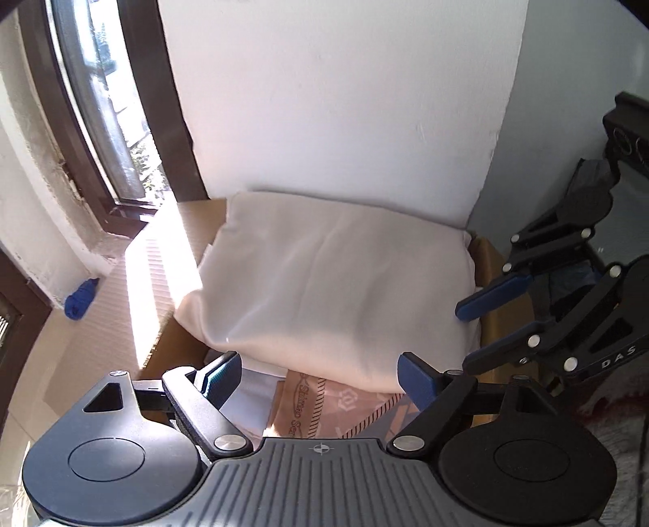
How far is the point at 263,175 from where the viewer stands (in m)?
0.406

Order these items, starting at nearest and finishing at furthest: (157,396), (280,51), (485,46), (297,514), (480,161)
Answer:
(297,514) < (157,396) < (485,46) < (280,51) < (480,161)

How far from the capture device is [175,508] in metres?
0.037

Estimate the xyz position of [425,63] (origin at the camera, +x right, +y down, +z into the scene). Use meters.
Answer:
(0.108, -0.226, 0.243)

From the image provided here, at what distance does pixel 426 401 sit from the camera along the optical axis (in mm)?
103

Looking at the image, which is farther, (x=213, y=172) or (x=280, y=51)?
(x=213, y=172)

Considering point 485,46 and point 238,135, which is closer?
point 485,46

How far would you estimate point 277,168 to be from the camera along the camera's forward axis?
1.284ft

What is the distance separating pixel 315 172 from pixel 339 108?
98 mm

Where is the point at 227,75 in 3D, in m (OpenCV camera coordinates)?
(-0.114, -0.249, 0.294)

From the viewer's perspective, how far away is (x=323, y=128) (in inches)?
12.92

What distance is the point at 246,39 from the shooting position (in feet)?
0.837

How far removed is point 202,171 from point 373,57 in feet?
0.991

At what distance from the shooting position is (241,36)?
9.96 inches

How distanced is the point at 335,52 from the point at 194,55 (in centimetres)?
17.8

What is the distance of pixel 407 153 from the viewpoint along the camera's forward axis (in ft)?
1.090

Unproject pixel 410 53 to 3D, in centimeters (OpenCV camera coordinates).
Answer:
(9.2, -23.5, 23.8)

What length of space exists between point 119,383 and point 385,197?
1.239 feet

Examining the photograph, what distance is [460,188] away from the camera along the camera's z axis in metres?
0.353

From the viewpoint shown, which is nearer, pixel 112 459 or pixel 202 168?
pixel 112 459

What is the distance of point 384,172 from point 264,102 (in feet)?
0.570

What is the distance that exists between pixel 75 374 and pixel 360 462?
0.339 metres

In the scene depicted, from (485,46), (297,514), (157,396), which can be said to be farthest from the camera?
(485,46)
